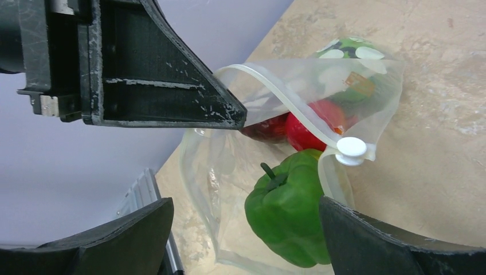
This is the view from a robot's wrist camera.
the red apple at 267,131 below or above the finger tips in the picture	above
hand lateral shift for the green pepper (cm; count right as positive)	3.0
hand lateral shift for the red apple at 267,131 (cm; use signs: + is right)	3.1
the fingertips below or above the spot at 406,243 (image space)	above
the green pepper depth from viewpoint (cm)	18.9
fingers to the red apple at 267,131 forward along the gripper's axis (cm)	17.0
